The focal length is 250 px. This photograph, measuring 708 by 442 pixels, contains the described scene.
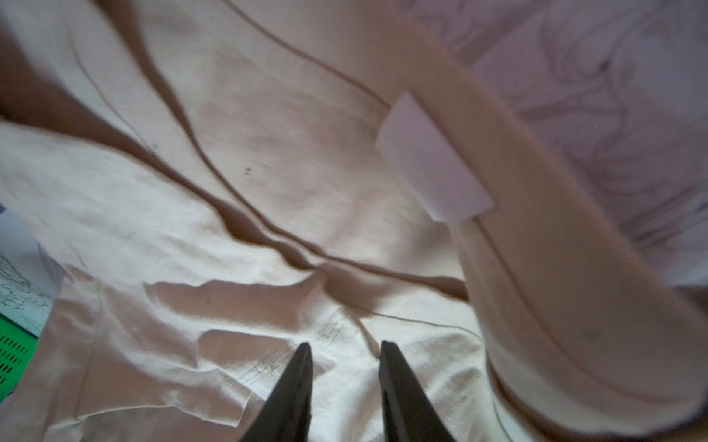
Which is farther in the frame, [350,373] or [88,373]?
[88,373]

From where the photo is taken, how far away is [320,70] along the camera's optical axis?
2.49 inches

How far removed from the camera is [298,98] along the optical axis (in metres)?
0.069

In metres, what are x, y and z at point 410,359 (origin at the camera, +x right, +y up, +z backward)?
(0.032, -0.069, -0.128)

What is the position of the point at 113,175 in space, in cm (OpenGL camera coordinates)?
(-9.6, 1.6, -10.1)

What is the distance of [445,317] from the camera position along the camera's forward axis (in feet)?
0.351

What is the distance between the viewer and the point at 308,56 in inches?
2.45

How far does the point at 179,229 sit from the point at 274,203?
52 mm

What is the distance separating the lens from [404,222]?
0.086 metres

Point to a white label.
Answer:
(434,160)

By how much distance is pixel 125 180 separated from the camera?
101 mm

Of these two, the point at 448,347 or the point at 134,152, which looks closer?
the point at 134,152

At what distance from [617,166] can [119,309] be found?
0.260 metres

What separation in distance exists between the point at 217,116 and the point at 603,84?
0.098 metres

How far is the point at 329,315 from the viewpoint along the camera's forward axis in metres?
0.115

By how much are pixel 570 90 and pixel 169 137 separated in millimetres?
114

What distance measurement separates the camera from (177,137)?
0.085 meters

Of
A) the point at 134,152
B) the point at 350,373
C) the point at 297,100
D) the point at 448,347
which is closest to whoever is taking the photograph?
the point at 297,100
